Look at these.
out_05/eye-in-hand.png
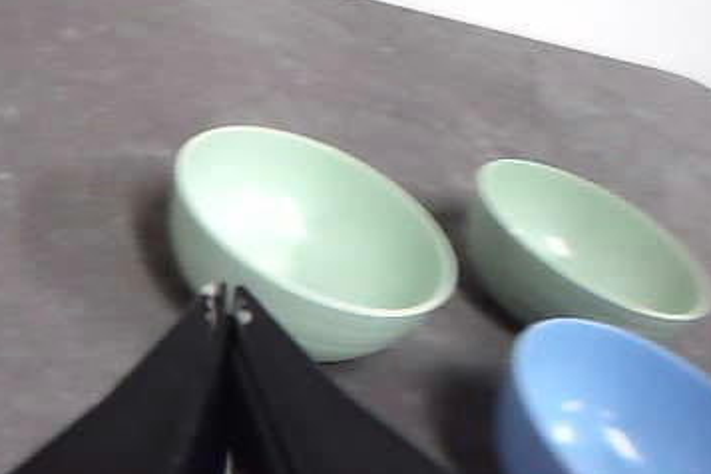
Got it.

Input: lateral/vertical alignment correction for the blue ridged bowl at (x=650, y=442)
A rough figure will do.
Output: 20 cm to the right and 21 cm down, then it's aligned.
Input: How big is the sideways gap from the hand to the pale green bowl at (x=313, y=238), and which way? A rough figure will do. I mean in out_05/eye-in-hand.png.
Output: It's 5 cm to the right.
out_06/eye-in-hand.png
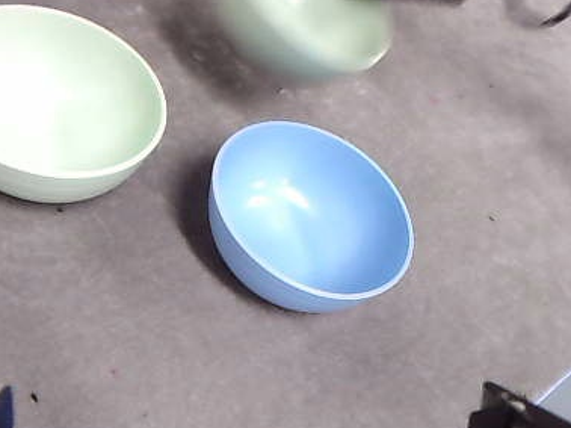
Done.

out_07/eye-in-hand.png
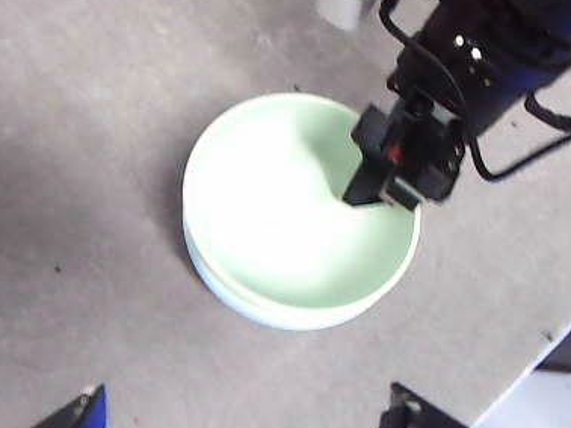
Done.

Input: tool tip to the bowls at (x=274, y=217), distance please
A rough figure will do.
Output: About 32 cm from the bowls at (x=274, y=217).
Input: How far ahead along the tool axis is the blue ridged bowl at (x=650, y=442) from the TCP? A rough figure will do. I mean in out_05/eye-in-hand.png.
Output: It's 23 cm.
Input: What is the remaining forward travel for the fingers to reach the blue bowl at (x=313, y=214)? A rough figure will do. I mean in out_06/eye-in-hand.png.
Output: 36 cm along the approach axis.
